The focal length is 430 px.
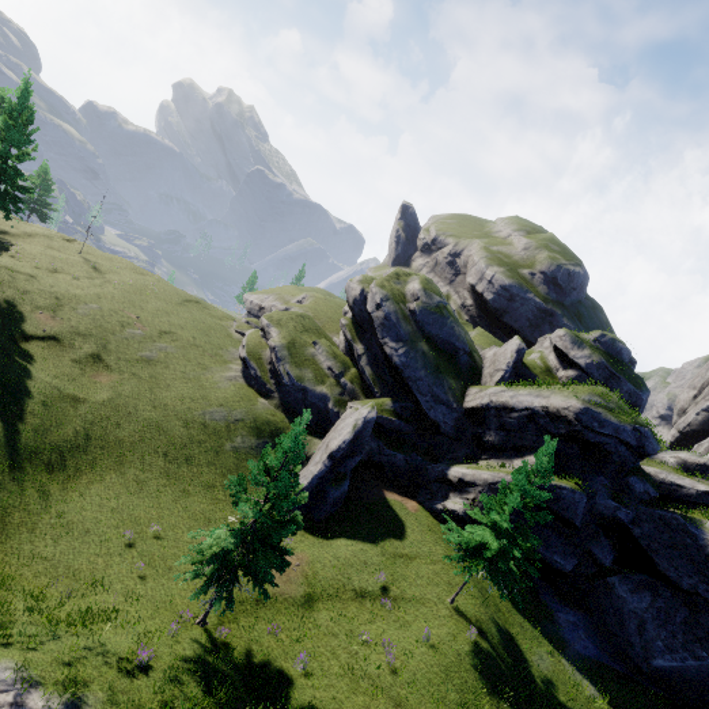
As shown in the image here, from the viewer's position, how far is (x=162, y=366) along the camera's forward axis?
37718 millimetres

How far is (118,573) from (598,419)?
2702 cm

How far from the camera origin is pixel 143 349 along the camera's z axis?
38.4m

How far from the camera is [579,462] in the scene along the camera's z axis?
2705 centimetres

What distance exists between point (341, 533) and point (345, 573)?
367cm

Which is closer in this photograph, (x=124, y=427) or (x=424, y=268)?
(x=124, y=427)

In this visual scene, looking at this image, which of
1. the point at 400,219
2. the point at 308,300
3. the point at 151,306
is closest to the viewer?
the point at 151,306

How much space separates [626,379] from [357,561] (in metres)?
26.1

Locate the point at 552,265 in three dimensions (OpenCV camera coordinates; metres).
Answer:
(26.14, -11.75, 58.37)

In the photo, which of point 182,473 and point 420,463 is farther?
point 420,463

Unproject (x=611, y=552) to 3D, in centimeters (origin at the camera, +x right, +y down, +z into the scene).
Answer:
(1626, 1250, 2786)

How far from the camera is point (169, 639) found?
16744 mm

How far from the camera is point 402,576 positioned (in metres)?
25.4

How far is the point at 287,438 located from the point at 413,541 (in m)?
16.5

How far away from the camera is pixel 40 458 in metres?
24.5

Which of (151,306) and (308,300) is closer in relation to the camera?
(151,306)

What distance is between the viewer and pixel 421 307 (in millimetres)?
37644

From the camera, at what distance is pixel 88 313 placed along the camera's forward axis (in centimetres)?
3870

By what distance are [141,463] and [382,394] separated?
19651 mm

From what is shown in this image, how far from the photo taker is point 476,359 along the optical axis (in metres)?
38.9

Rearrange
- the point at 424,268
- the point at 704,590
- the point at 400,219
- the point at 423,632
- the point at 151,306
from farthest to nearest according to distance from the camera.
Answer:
1. the point at 400,219
2. the point at 424,268
3. the point at 151,306
4. the point at 704,590
5. the point at 423,632

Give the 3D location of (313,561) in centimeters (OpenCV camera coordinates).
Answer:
(-245, 1226, 2558)

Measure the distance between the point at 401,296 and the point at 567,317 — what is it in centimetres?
2885
